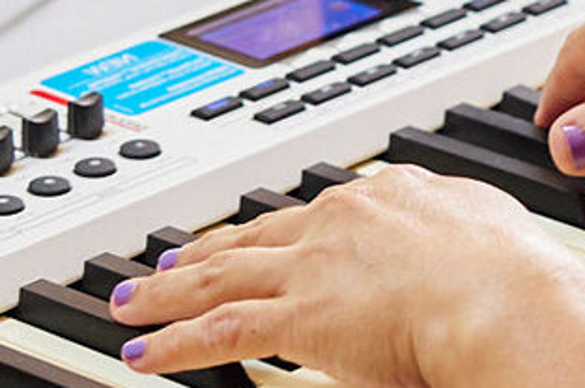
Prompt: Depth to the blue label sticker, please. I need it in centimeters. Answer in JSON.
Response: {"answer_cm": 123}

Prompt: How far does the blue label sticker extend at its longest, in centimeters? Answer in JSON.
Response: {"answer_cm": 7}

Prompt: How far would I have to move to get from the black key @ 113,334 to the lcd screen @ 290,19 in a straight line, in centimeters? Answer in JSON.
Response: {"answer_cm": 24}

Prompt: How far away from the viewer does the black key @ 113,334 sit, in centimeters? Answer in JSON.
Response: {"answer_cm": 108}

